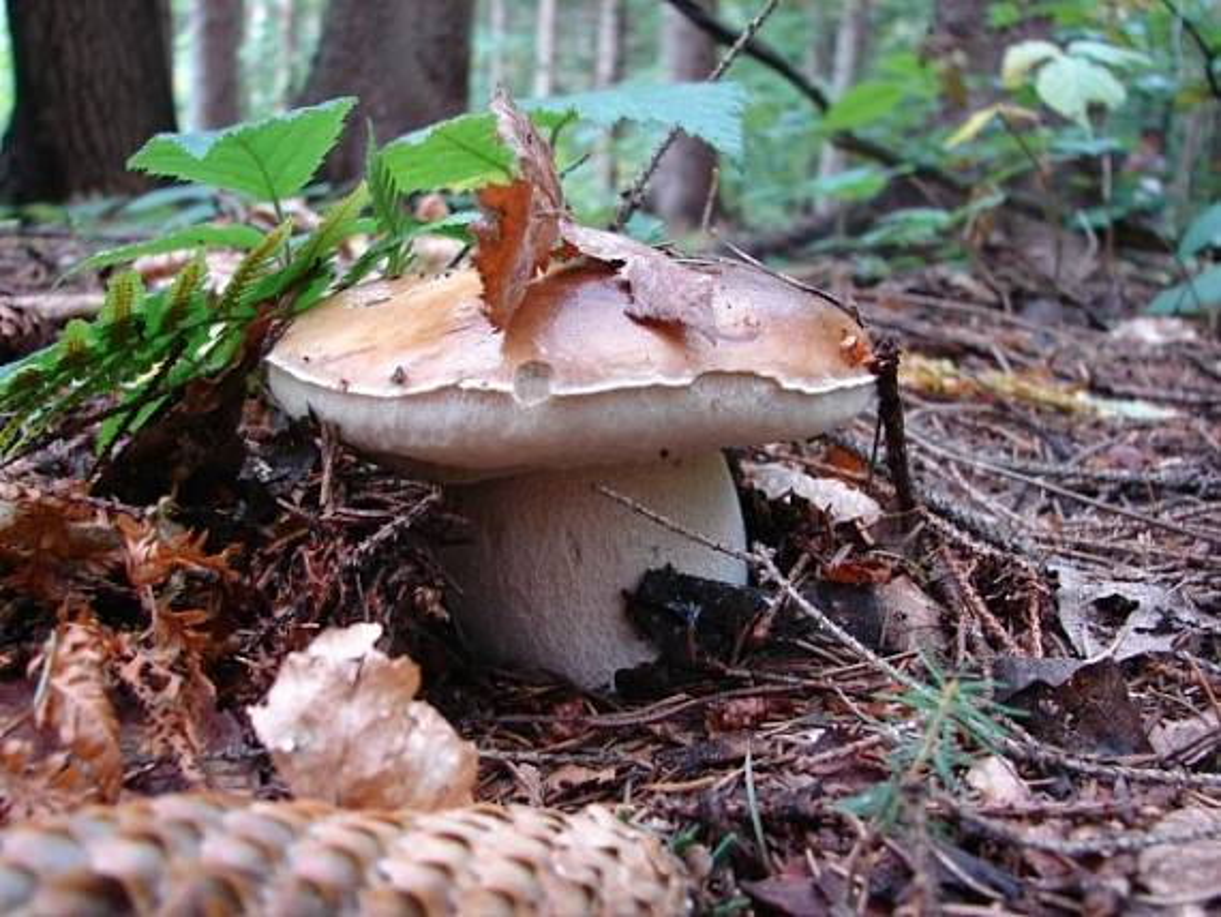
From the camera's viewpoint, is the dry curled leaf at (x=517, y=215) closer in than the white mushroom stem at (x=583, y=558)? yes
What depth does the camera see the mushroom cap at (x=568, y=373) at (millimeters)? ~301 mm
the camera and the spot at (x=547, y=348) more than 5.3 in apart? yes
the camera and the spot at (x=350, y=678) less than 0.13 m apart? no
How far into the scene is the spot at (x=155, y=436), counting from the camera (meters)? ~0.345 m
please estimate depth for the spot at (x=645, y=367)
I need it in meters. ~0.304 m
